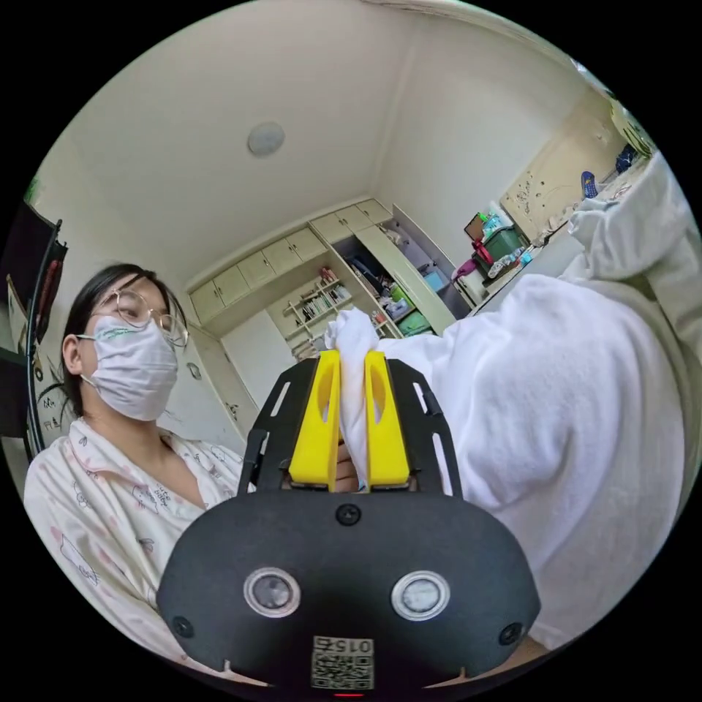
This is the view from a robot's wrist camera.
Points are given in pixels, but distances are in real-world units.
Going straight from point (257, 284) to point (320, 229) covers 1.8 meters.
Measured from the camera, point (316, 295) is 4.4 meters away.
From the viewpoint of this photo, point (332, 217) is 4.1 meters away.
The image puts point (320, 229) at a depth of 4.0 meters.
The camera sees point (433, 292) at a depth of 3.9 meters.
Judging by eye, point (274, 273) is 3.9 meters from the camera.
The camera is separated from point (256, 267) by 3.9 meters.
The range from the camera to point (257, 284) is 3.8 meters.
